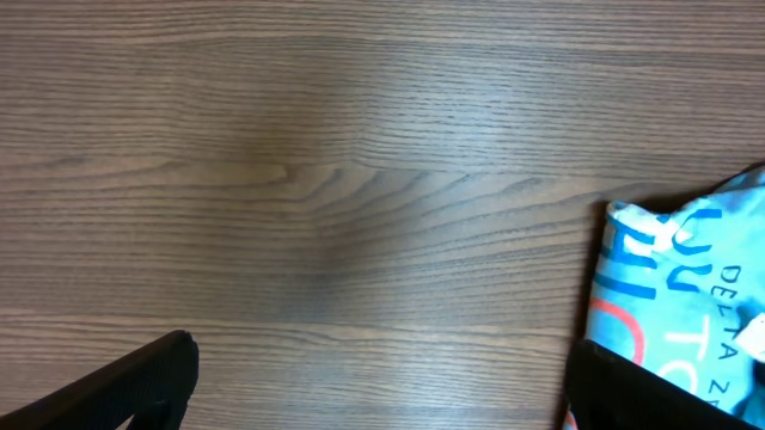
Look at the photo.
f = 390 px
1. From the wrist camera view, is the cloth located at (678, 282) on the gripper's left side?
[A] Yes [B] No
B
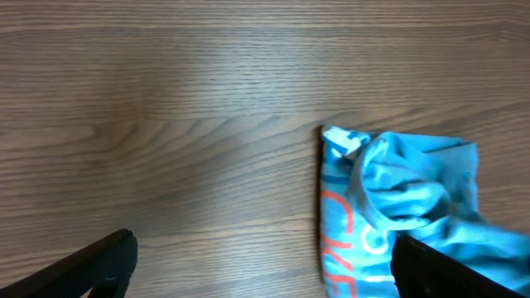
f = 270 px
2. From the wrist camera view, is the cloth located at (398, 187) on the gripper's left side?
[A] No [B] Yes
A
